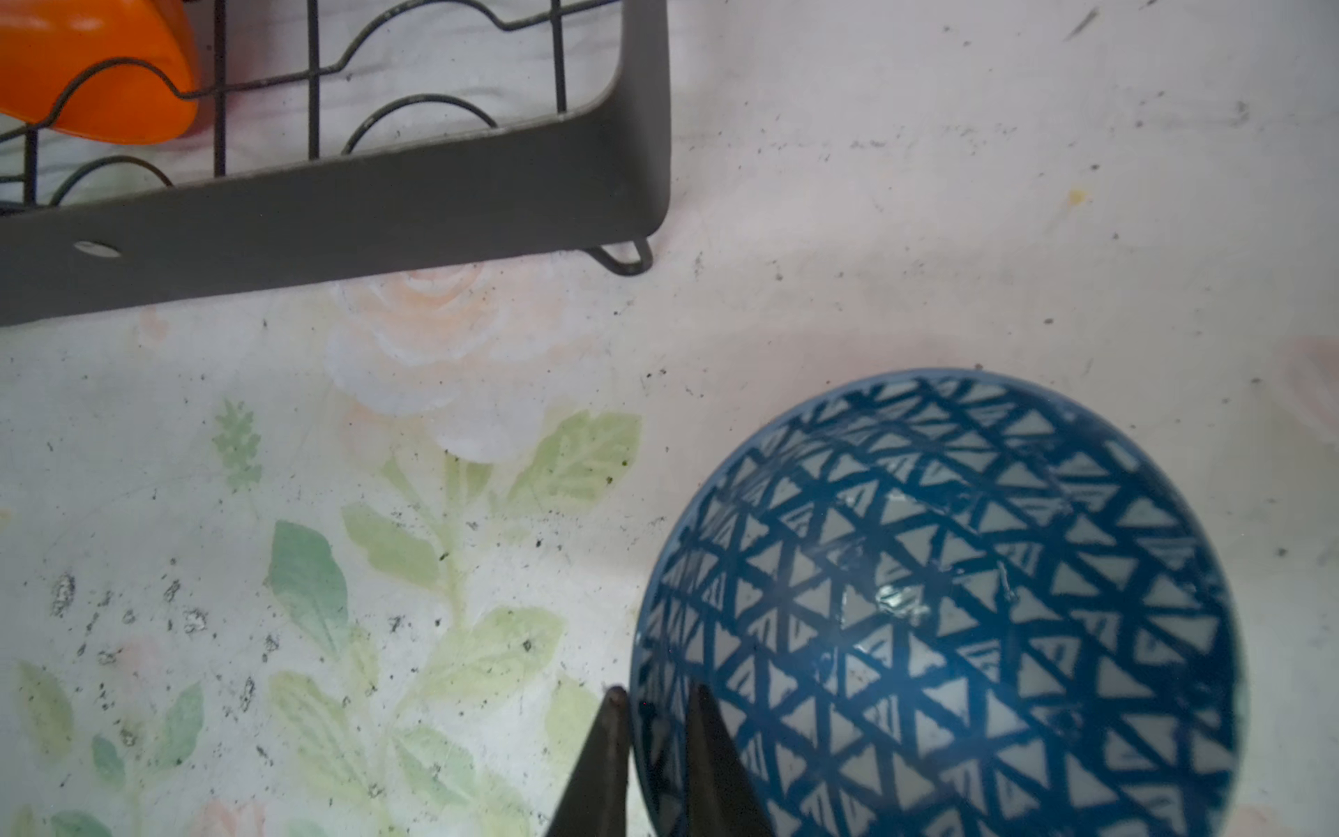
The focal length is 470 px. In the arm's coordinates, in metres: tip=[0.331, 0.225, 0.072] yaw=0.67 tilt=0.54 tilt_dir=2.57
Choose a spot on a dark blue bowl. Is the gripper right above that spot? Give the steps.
Dark blue bowl: at (942, 615)
Going straight down, the gripper lands at: (660, 705)
Error right in the picture ≈ 0.069 m
Error up in the picture ≈ 0.008 m
Picture right, in the arm's axes = (cos(yaw), sin(yaw)) = (cos(0.67), sin(0.67)) = (0.784, 0.621)
Picture up, in the arm's axes = (-sin(yaw), cos(yaw)) = (-0.621, 0.784)
Move = error right × picture right + error up × picture up = 0.069 × (0.784, 0.621) + 0.008 × (-0.621, 0.784) = (0.049, 0.049) m
New position = tip + move = (0.331, 0.225) + (0.049, 0.049) = (0.380, 0.274) m
Length of the move = √(0.049² + 0.049²) = 0.069 m
Lined up (within 0.02 m)? 0.069 ≥ 0.02, so no
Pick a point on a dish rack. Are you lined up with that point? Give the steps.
Dish rack: at (363, 211)
Going straight down, the gripper lands at: (660, 705)
Error right in the picture ≈ -0.076 m
Error up in the picture ≈ 0.104 m
Picture right, in the arm's axes = (cos(yaw), sin(yaw)) = (cos(0.67), sin(0.67)) = (0.784, 0.621)
Picture up, in the arm's axes = (-sin(yaw), cos(yaw)) = (-0.621, 0.784)
Move = error right × picture right + error up × picture up = -0.076 × (0.784, 0.621) + 0.104 × (-0.621, 0.784) = (-0.124, 0.034) m
New position = tip + move = (0.331, 0.225) + (-0.124, 0.034) = (0.207, 0.259) m
Length of the move = √((-0.124)² + 0.034²) = 0.129 m
Lined up (within 0.02 m)? 0.129 ≥ 0.02, so no
